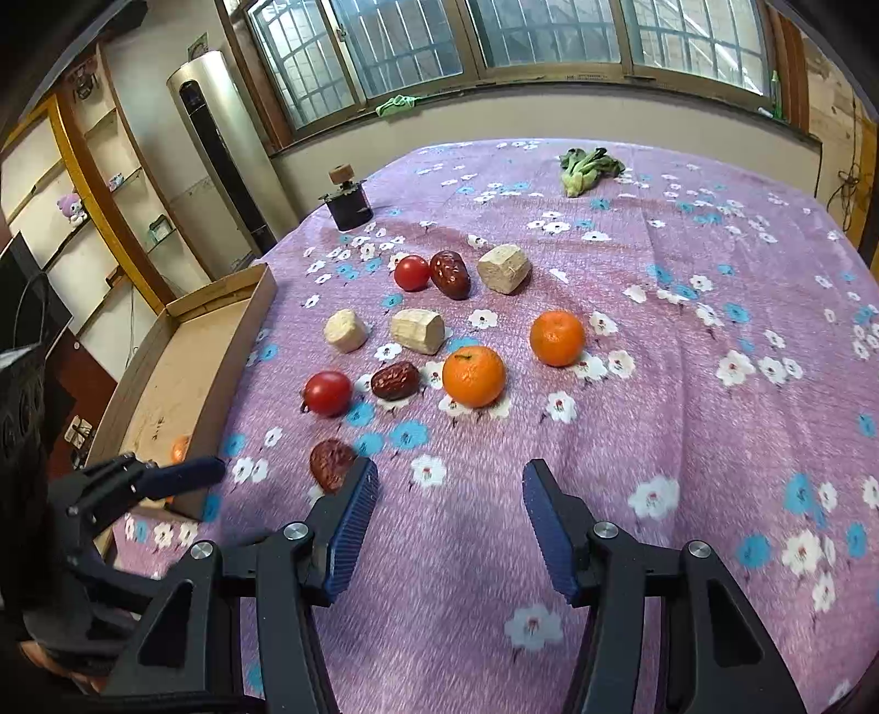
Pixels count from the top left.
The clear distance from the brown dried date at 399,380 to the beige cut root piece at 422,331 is 0.7 in.
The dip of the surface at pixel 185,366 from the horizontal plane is 6 deg.
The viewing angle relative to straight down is 45 deg.
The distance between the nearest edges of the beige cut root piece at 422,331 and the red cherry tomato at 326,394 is 1.7 in.
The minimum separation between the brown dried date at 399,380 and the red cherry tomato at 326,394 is 0.6 in.
